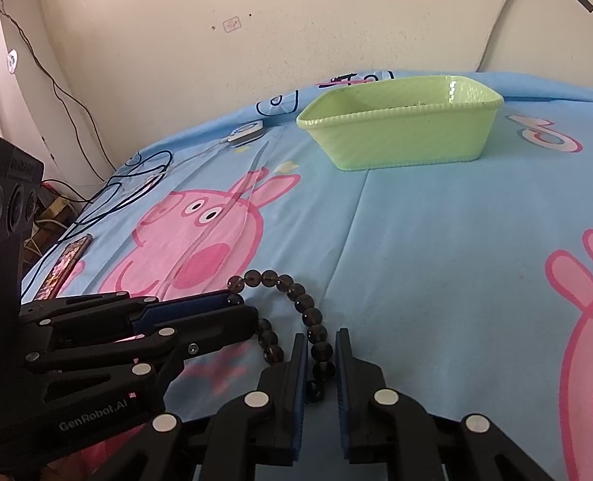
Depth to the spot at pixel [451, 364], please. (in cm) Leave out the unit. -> 9.8
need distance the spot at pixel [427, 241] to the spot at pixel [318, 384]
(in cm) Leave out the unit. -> 9.9
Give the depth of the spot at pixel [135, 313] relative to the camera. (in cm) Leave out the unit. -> 13.4
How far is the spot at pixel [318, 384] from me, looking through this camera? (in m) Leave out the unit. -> 0.110
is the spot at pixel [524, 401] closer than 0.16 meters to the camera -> yes
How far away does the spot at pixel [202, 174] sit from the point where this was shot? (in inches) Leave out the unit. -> 15.4
